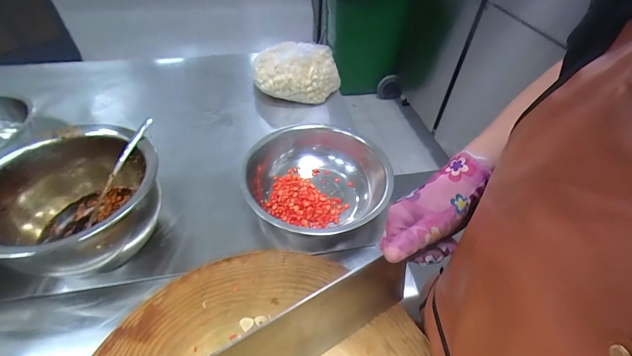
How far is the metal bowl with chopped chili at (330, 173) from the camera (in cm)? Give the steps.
Endpoints: (241, 180), (394, 180)
Real span ~ 30.0 cm
Apparent span = 394 - 241 = 153 px
Focal length ~ 310 px
Distance from the camera = focal length * real span / apparent span = 310 * 30.0 / 153 = 60.8 cm
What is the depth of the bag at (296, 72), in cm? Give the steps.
Endpoints: (253, 76), (339, 76)
Real span ~ 24.6 cm
Apparent span = 339 - 253 = 86 px
Distance from the camera = focal length * real span / apparent span = 310 * 24.6 / 86 = 88.7 cm
